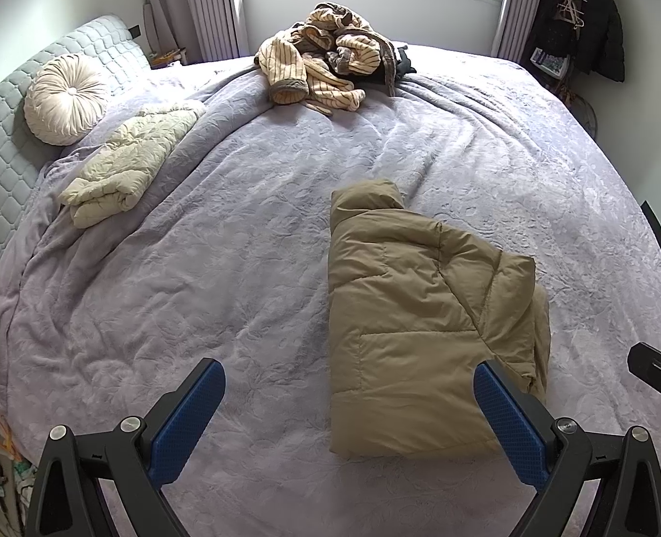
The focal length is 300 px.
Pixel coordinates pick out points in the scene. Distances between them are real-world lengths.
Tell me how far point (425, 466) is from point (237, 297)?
1.222 ft

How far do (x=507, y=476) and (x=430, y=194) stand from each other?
20.18 inches

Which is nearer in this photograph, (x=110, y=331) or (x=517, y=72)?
(x=110, y=331)

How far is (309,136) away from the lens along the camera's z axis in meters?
0.696

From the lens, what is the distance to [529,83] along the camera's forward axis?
2.966 ft

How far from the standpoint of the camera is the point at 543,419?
2.69 inches

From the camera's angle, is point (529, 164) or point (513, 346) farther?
point (529, 164)

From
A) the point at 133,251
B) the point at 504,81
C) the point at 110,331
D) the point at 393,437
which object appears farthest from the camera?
the point at 504,81

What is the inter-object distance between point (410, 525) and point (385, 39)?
1201 mm

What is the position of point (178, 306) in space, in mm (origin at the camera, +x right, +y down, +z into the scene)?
(-259, 63, 465)

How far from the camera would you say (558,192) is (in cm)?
56.3

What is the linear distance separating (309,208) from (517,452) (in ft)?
1.733

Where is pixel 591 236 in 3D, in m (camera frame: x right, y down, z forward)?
(0.585, -0.079, 0.487)

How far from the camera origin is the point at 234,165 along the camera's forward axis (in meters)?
0.654

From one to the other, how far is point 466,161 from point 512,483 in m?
0.650

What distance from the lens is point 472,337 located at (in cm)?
30.0

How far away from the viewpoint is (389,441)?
251mm

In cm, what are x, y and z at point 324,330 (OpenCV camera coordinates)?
(-0.9, 8.9, 42.3)

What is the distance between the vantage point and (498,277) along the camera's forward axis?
0.328 meters

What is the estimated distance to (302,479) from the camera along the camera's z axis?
308mm

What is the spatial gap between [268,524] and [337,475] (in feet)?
0.385

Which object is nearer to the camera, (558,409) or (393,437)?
(393,437)

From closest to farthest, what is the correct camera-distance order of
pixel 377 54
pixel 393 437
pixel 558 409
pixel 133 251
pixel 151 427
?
pixel 151 427 → pixel 393 437 → pixel 558 409 → pixel 133 251 → pixel 377 54
